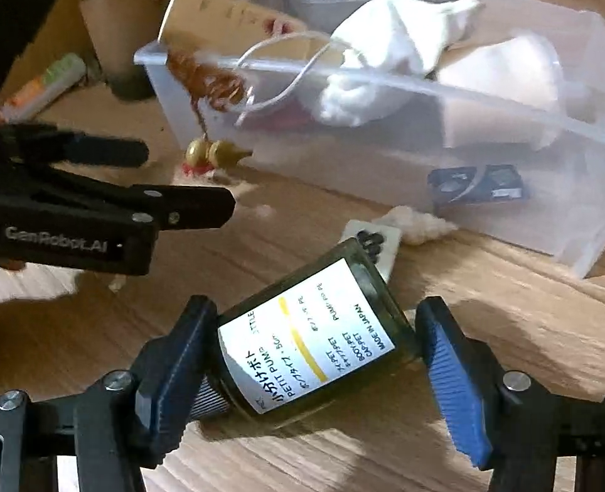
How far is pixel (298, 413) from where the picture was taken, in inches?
Approx. 4.2 inches
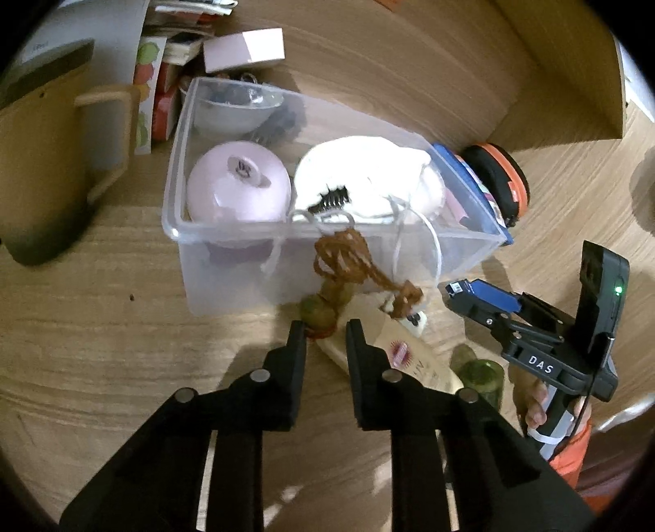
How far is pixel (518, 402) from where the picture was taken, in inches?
Approx. 7.5 inches
